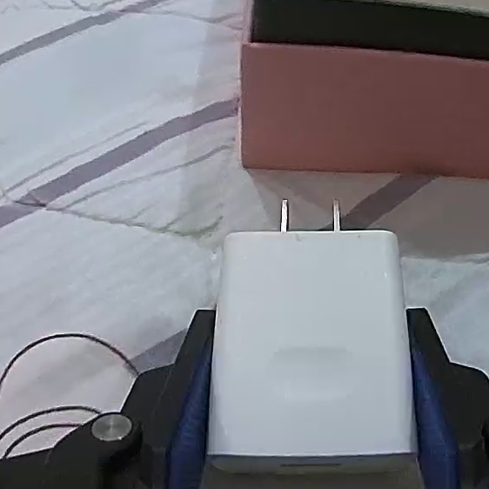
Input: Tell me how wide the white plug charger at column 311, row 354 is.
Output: approximately 38 mm
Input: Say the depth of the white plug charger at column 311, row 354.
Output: approximately 100 mm
